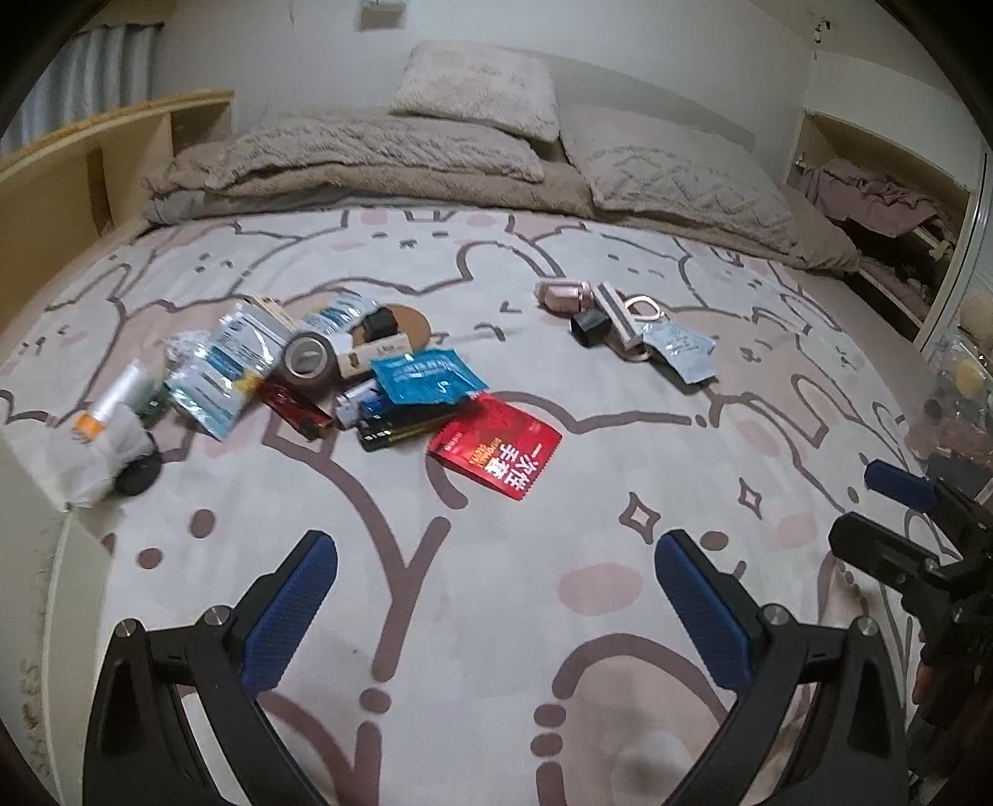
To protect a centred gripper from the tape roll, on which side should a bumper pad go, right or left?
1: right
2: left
2: left

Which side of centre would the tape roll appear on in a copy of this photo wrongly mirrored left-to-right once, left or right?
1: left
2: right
2: right

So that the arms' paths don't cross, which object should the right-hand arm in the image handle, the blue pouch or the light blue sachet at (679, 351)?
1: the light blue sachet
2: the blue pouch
1: the light blue sachet

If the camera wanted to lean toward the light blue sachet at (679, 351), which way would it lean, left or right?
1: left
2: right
2: right

